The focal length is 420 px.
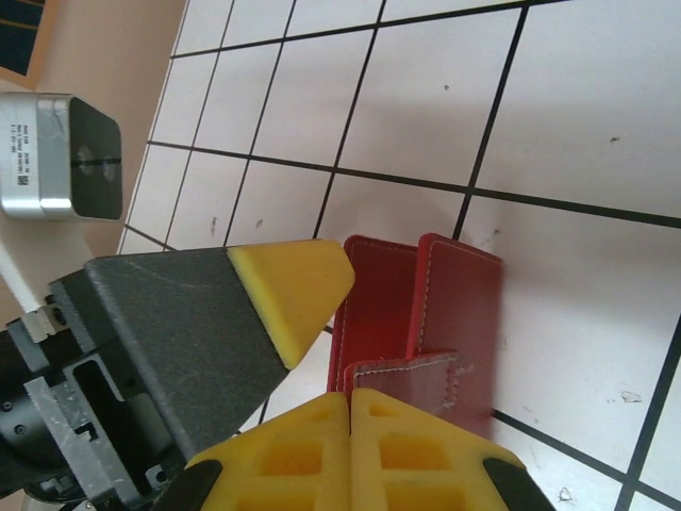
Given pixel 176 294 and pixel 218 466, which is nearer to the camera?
pixel 218 466

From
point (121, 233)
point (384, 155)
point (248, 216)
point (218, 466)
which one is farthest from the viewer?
point (121, 233)

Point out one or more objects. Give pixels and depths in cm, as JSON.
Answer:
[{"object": "red card holder", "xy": [452, 309], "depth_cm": 15.9}]

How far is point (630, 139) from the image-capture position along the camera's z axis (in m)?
0.17

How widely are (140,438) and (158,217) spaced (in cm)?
36.0

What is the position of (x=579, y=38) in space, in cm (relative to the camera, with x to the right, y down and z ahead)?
(11.2, -10.3, 19.5)

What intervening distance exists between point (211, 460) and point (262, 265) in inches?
2.10

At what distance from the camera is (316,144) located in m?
0.30

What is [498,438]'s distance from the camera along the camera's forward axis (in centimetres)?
19.1

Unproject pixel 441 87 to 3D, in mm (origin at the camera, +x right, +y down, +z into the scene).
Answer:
(58, -98, 239)

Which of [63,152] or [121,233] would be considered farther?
[121,233]

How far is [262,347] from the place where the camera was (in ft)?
0.36

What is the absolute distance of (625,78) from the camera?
0.590 ft

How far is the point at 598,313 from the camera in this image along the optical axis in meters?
0.17

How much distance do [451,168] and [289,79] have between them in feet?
0.56

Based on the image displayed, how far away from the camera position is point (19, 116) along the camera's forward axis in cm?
13.8

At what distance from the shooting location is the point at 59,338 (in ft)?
0.42

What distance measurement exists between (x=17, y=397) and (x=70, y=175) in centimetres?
7.6
